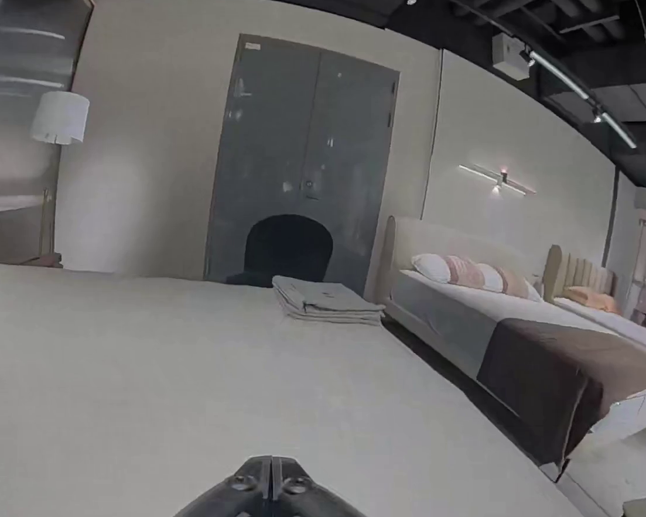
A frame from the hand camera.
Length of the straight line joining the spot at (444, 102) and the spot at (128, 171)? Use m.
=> Approx. 2.922 m.
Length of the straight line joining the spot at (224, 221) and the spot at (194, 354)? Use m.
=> Approx. 2.207 m.
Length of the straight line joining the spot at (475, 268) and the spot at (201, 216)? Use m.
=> Approx. 2.328 m.
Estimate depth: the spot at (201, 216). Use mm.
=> Approx. 2578 mm.
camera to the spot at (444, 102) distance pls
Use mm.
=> Approx. 2984 mm.
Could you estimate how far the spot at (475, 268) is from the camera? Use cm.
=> Approx. 271.2 cm.
